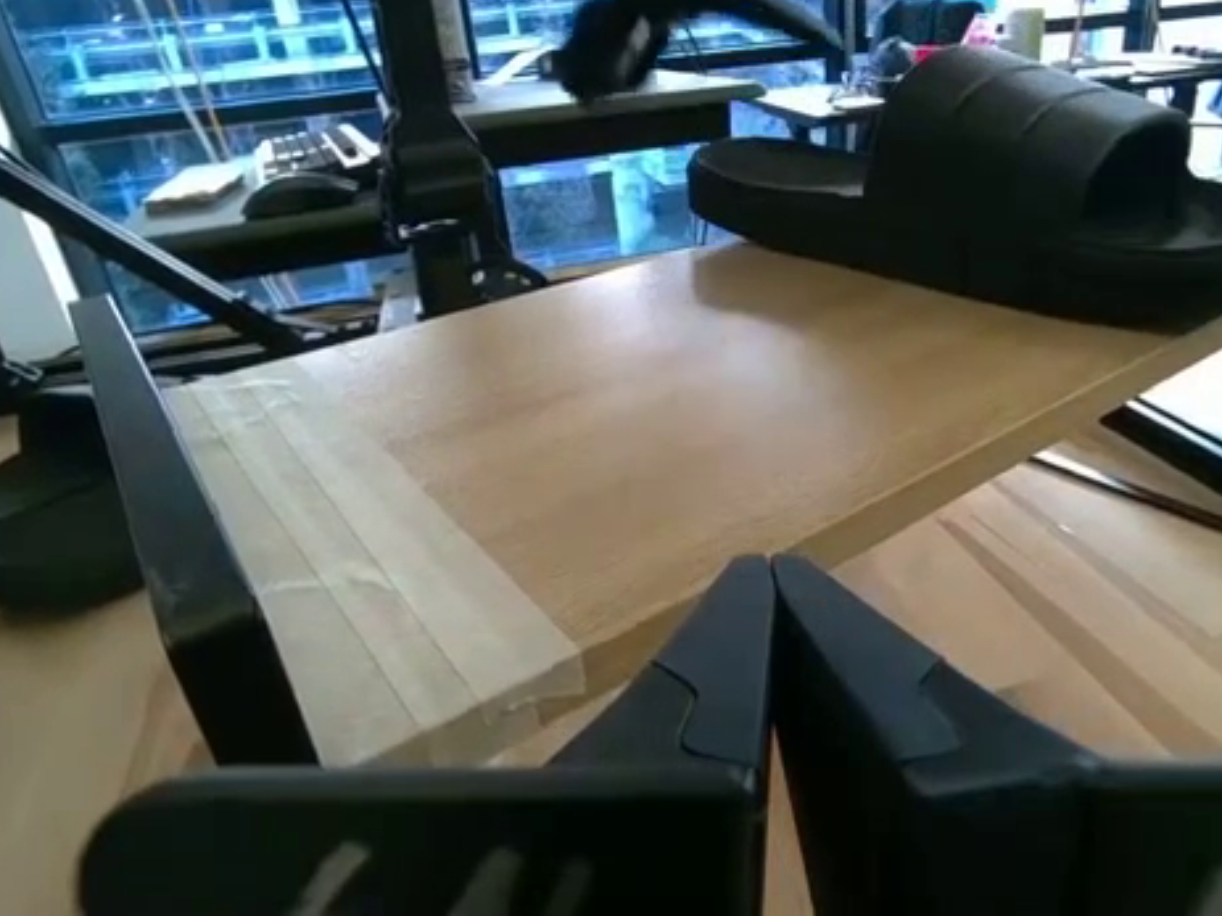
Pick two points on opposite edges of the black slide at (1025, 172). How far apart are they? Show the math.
Real span ≈ 7.6 cm
Edge pixels: (994, 298), (1051, 70)
Apparent span = √((1051 - 994)² + (298 - 70)²) = 235 px
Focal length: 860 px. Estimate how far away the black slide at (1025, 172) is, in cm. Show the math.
Depth = focal length · real span / apparent span = 860 · 7.6 / 235 = 27.8 cm
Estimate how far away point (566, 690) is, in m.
0.14
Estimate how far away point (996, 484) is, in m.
0.46
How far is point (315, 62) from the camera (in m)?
3.12
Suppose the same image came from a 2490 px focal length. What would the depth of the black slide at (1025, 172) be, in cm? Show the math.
Depth = focal length · real span / apparent span = 2490 · 7.6 / 235 = 80.5 cm
